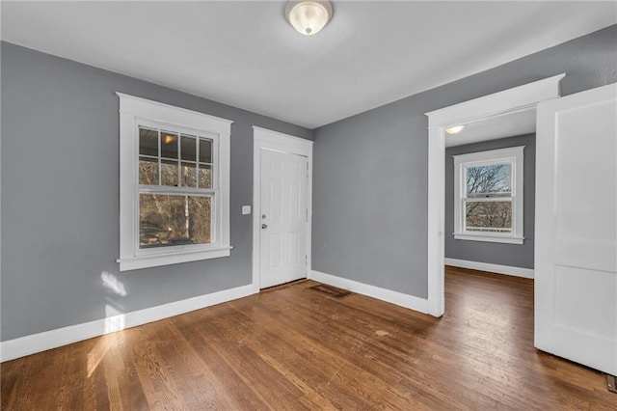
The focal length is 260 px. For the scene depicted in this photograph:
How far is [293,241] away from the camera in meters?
4.42

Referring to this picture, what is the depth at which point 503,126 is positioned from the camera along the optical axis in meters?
4.36

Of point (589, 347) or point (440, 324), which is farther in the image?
point (440, 324)

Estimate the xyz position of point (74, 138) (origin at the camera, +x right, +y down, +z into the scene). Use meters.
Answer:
(-2.19, -0.63, 2.48)

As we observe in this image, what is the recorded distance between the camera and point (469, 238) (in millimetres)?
5449

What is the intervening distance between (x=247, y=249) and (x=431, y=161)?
2.64 m

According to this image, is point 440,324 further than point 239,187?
No

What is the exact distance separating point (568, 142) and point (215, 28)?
294 cm

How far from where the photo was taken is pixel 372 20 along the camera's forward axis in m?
1.96

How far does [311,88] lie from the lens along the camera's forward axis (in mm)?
3076

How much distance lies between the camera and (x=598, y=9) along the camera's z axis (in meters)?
1.85

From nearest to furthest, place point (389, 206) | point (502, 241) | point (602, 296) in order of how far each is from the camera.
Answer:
point (602, 296) → point (389, 206) → point (502, 241)

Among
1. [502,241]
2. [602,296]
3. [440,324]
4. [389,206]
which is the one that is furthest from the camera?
[502,241]

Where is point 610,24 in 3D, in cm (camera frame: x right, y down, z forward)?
(230, -138, 201)

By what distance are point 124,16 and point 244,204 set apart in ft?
7.42

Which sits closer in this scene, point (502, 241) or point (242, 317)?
point (242, 317)

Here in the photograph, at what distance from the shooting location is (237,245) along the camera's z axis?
3.63 m

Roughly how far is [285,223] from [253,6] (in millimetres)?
2978

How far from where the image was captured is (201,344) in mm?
2398

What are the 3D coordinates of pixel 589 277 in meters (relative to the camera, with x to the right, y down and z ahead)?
(2.15, 0.55, 2.02)

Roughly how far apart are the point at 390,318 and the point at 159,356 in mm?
2289

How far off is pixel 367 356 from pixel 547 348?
151 centimetres

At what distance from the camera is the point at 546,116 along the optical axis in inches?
87.2
